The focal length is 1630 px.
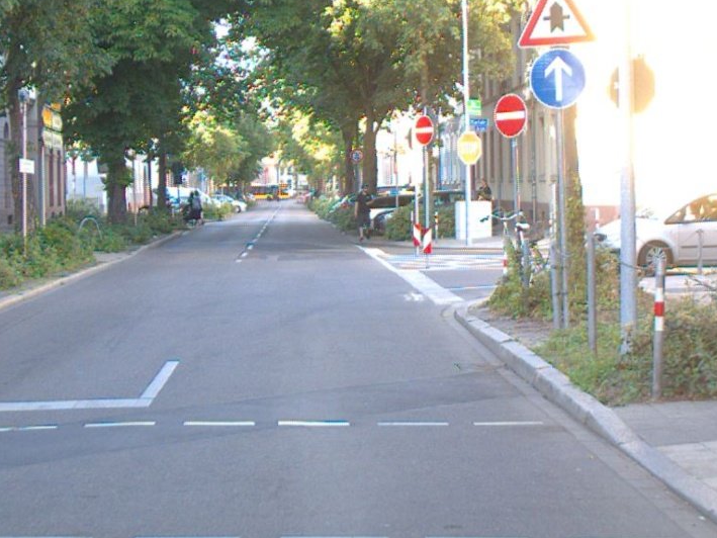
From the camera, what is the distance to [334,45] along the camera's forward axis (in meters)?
58.8

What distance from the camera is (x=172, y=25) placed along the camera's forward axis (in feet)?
160

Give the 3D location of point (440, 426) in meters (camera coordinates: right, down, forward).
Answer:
(0.56, 1.03, 11.31)

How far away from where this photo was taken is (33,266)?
32.1 m

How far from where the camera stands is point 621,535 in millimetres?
7631

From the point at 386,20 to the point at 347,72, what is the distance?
1793cm

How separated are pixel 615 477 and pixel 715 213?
22913mm

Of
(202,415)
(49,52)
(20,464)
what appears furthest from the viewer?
(49,52)

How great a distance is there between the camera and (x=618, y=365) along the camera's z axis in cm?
1331

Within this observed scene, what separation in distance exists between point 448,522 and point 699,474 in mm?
1766

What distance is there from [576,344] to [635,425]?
4287 mm

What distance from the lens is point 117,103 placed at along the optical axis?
51541 millimetres

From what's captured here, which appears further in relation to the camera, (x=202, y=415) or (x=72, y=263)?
(x=72, y=263)

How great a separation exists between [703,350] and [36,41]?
77.4 feet

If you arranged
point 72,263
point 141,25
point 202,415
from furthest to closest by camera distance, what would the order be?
point 141,25, point 72,263, point 202,415

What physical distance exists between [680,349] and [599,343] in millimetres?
2130

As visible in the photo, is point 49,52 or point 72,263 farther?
point 72,263

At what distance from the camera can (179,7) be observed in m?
49.6

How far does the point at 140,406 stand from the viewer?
41.0 ft

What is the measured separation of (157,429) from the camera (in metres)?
11.2

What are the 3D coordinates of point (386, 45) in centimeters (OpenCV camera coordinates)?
(97, -733, 5575)

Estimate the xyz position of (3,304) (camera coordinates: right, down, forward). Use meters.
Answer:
(-5.45, 0.52, 25.00)

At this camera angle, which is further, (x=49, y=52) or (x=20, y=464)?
(x=49, y=52)
